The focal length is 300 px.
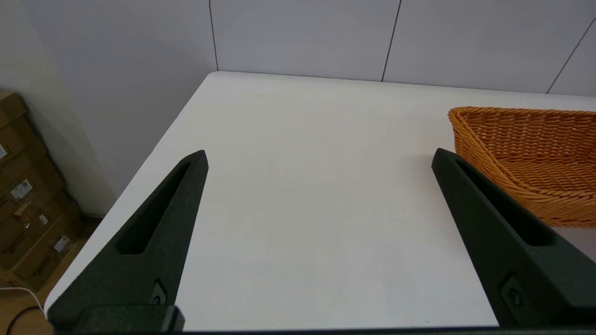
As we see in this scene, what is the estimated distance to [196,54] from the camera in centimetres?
72.1

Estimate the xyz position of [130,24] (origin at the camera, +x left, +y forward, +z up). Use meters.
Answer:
(0.397, 0.686, 0.339)

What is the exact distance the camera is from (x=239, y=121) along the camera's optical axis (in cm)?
55.8

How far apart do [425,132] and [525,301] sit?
0.539m

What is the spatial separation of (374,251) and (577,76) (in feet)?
2.483

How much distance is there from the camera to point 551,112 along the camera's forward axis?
460mm

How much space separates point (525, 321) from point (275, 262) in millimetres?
282

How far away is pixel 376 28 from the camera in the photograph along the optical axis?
664 millimetres

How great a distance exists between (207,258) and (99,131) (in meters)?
0.801

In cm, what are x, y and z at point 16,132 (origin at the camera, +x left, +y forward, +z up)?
(84.7, 88.4, 11.5)

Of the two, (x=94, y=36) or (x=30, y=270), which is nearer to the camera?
(x=94, y=36)

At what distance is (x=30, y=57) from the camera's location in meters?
0.778

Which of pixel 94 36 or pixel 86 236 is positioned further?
pixel 86 236

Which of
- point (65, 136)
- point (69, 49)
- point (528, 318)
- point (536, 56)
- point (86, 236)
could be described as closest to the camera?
point (528, 318)

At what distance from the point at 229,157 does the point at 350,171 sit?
18.9 centimetres

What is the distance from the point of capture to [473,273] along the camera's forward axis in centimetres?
34.0

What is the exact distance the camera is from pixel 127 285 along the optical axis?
0.213ft

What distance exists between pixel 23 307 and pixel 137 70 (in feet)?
2.846

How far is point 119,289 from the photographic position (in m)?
0.064

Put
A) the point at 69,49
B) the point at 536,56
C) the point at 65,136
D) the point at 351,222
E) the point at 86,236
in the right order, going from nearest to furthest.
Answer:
the point at 351,222 < the point at 536,56 < the point at 69,49 < the point at 65,136 < the point at 86,236

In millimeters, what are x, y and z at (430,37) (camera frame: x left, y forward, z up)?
(-288, 673, 303)

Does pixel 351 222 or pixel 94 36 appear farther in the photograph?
pixel 94 36

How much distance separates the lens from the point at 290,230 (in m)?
0.370
